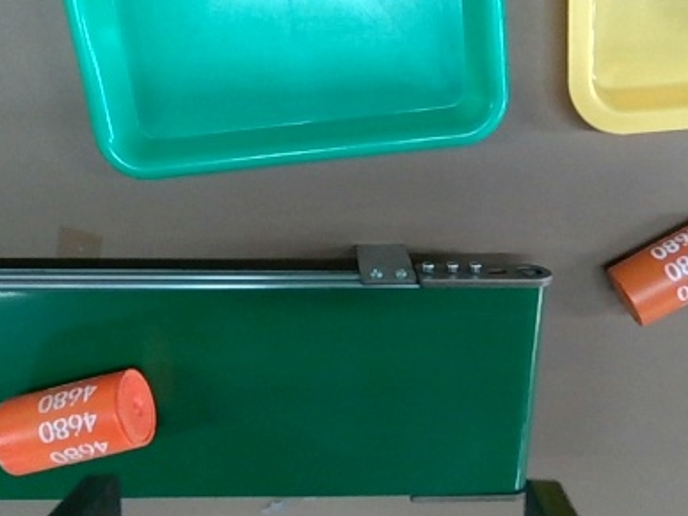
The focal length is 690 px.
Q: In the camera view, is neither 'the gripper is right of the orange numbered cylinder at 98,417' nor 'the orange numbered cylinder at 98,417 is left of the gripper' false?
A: yes
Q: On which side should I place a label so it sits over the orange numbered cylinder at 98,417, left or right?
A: left
